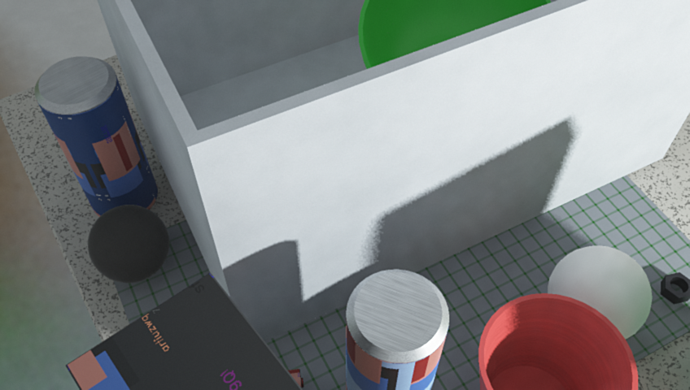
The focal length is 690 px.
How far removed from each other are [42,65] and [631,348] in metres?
1.510

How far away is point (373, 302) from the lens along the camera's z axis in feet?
1.160

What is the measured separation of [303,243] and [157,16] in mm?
253

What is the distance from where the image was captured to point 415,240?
0.477 meters

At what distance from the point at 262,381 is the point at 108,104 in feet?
0.847

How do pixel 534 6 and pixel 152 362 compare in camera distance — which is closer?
pixel 152 362

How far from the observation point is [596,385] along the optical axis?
426 mm

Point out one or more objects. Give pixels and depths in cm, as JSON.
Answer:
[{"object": "ball", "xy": [605, 285], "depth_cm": 43.8}, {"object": "nut", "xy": [671, 292], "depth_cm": 49.6}, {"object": "can", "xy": [395, 332], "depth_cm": 34.4}]

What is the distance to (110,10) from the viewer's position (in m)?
0.430

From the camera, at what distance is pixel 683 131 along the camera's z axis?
1.981 ft

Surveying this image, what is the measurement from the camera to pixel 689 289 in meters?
0.497

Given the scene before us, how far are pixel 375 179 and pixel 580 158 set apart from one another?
0.191m

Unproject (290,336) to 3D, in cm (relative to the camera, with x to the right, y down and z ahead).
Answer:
(-3.8, 10.0, 48.7)

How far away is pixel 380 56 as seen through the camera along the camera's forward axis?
1.624 ft

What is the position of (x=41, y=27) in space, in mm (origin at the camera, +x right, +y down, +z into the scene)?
(-748, -414, 1694)

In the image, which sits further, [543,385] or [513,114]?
[543,385]

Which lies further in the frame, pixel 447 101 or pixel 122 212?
pixel 122 212

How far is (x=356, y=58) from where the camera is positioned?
0.651 metres
